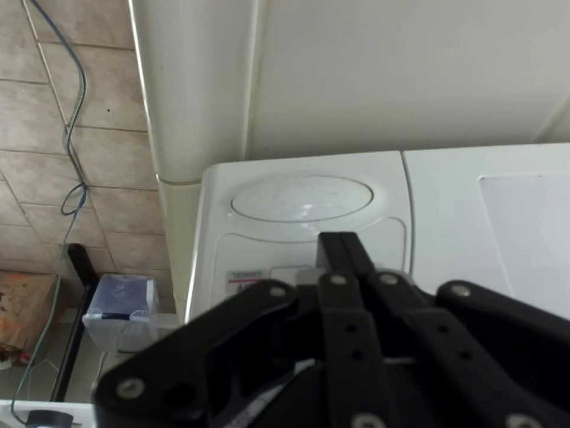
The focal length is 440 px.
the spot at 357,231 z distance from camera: 0.19 m.
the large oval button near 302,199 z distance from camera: 0.20 m.
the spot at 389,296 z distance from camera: 0.12 m.
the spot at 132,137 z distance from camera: 1.45 m.
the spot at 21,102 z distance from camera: 1.33 m.
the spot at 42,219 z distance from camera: 1.79 m.
